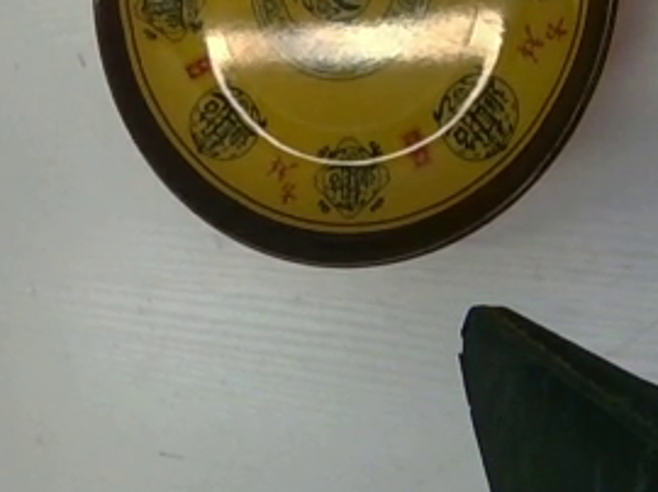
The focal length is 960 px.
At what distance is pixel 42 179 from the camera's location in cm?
34.4

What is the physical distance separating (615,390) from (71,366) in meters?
0.282

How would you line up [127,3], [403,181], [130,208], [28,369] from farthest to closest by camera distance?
[28,369] > [130,208] > [127,3] > [403,181]

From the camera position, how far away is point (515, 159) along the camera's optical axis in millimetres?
244

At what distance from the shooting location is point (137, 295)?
34.0cm

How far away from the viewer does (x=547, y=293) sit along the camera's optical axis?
28.4 cm

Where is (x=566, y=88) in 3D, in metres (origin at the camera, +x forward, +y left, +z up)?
(0.235, -0.055, 0.038)

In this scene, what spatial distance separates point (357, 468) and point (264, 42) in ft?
0.466

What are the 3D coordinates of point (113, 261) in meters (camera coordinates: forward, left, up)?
(0.341, 0.078, -0.006)

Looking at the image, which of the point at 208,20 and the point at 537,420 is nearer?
the point at 537,420

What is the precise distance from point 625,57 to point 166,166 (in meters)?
0.131

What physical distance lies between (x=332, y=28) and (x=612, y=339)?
0.115 metres

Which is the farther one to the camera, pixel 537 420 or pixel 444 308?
pixel 444 308

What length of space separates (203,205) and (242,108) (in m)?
0.031

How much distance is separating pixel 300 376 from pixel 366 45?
0.117m

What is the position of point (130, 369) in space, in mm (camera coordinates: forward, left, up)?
(350, 73, -45)

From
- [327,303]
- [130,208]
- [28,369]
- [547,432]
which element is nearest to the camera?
[547,432]

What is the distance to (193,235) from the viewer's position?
0.325 metres

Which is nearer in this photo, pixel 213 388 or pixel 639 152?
pixel 639 152

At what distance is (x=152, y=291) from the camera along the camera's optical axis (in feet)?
1.106

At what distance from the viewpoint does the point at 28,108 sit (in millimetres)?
339

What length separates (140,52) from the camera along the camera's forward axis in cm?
28.6

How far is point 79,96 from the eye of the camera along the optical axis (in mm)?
329
